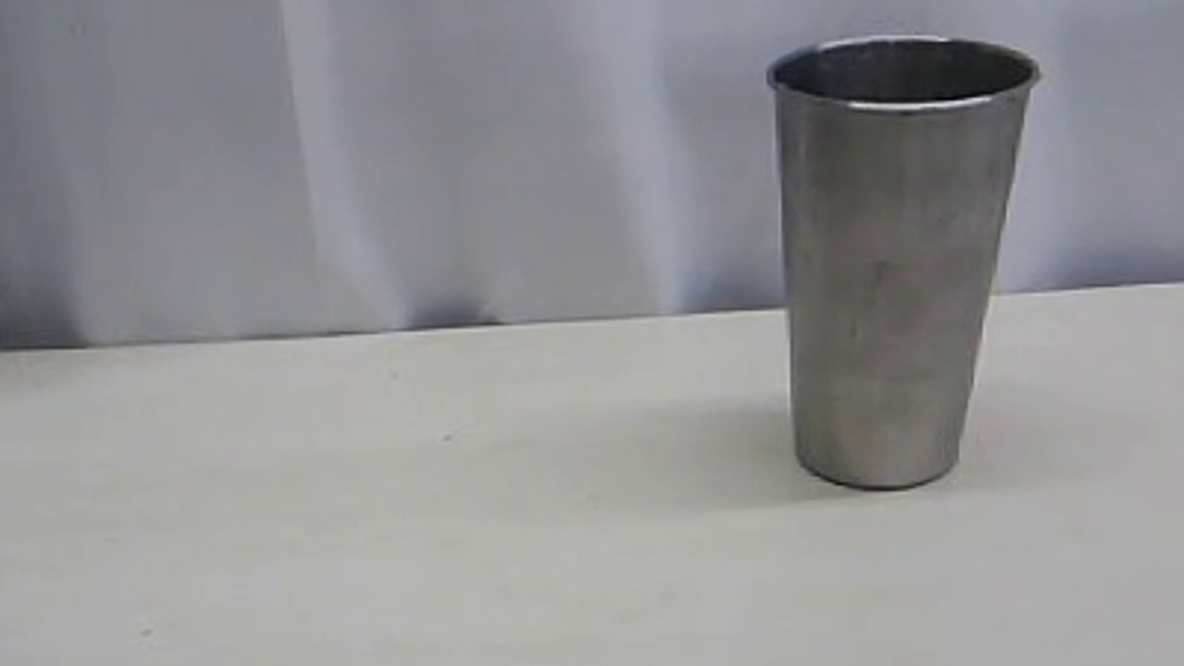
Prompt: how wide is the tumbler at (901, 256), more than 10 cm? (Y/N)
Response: N.

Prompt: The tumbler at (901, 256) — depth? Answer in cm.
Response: The tumbler at (901, 256) sits about 48.2 cm away.

